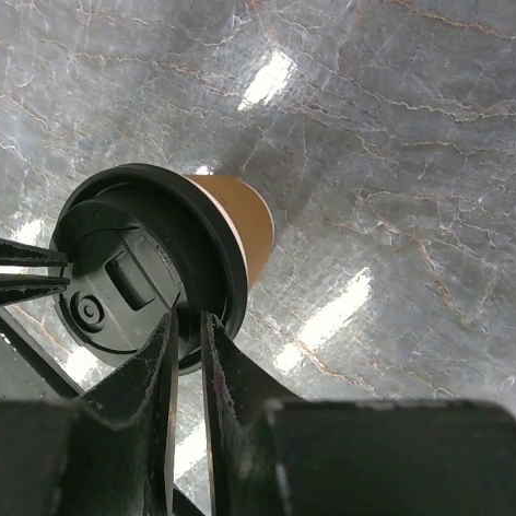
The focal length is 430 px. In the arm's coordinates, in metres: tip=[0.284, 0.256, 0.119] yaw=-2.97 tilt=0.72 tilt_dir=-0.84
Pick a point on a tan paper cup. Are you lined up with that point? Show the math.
Tan paper cup: pixel (245, 210)
Spot straight below the gripper: (191, 322)
Offset right in the picture ~ 0.000 m
Offset up in the picture ~ 0.031 m
Picture right, in the arm's axes = (cos(yaw), sin(yaw)) = (cos(-2.97), sin(-2.97)) = (-0.985, -0.171)
Picture up, in the arm's axes = (-sin(yaw), cos(yaw)) = (0.171, -0.985)
Move = offset right * picture right + offset up * picture up = 0.000 * (-0.985, -0.171) + 0.031 * (0.171, -0.985) = (0.005, -0.031) m
Goal = tip + move = (0.284, 0.256) + (0.005, -0.031) = (0.289, 0.225) m
Length of the move = sqrt(0.005**2 + (-0.031)**2) = 0.031 m
Lined up (within 0.02 m)? 0.031 >= 0.02, so no
